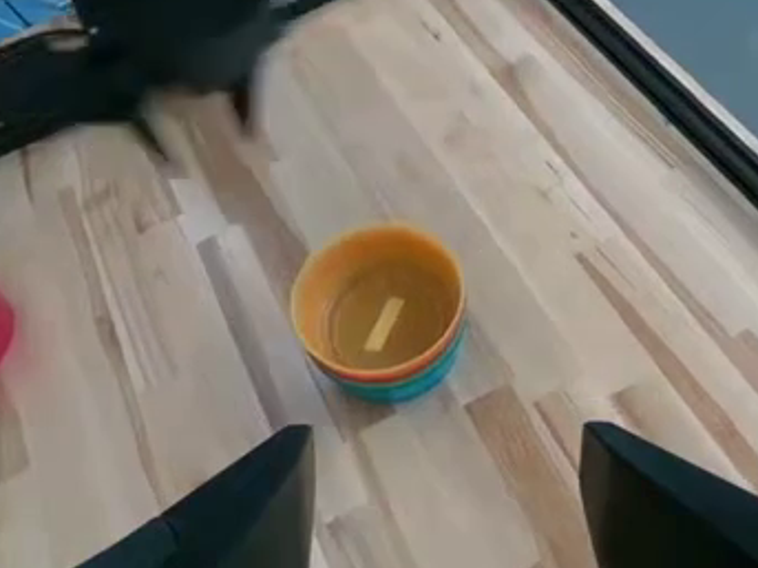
Operator: Estimate how far the glossy orange round plastic bowl near <383, 248> sits to the left or right of the gripper tips. Report lengths in millimetres. Roughly is fine.
Robot: left 16 millimetres
Operator: Work out how far left or right the teal-blue bowl near <392, 392> is from the claw. Report lengths in millimetres. Roughly is fine.
Robot: left 9 millimetres
Operator: How far forward until the jaws are level with the glossy orange round plastic bowl near <383, 248>?
1: 282 millimetres 2: 441 millimetres 3: 690 millimetres
Robot: 2
Operator: Approach-axis distance from fingertips to the teal-blue bowl near <392, 392>, please.
1: 200 millimetres 2: 367 millimetres 3: 60 millimetres 4: 109 millimetres
Robot: 2
